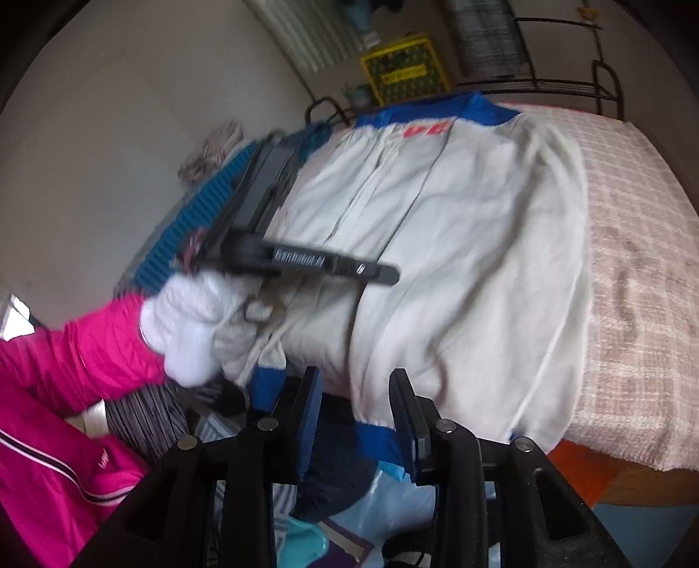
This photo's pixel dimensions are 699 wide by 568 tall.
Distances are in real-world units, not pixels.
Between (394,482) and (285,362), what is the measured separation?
337 millimetres

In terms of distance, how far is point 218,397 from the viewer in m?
0.52

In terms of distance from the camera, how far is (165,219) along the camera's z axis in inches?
80.59

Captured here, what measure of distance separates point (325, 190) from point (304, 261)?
24.9 centimetres

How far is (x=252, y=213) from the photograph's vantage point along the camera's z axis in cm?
18.1

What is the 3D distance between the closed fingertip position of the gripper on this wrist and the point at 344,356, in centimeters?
12.6

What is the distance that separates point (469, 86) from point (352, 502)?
4.741ft

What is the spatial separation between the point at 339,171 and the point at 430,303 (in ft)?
1.03

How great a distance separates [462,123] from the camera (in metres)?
0.36

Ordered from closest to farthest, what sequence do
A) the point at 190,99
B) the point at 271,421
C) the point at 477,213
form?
the point at 271,421 < the point at 477,213 < the point at 190,99

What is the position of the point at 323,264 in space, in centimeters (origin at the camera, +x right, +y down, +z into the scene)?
(-2.1, -2.9, 20.3)

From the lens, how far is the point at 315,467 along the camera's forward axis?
17.50 inches

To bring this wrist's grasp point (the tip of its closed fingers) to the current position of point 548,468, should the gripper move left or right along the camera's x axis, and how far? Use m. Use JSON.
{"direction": "right", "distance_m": 0.057}

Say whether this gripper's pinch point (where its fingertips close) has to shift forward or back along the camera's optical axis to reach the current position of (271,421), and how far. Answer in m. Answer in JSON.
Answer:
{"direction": "back", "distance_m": 0.047}

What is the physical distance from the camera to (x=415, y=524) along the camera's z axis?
1.191 ft

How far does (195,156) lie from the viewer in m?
1.79

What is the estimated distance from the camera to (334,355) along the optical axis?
25.7 cm

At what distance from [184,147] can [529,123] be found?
294.7cm

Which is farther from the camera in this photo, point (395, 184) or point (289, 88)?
point (289, 88)

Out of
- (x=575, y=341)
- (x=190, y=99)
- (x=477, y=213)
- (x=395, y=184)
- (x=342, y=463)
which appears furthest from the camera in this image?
(x=190, y=99)

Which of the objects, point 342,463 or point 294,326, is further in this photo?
point 342,463

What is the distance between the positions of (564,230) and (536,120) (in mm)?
237

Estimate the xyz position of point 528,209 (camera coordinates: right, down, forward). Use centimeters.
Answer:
(18.0, -9.4, 21.8)

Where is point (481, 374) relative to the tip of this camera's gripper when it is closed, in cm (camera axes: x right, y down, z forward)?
(9.5, 1.7, 4.9)

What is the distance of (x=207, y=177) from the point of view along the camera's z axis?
76.06 inches

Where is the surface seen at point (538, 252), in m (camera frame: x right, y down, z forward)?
(0.164, -0.044, 0.192)

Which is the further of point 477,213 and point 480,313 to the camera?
point 477,213
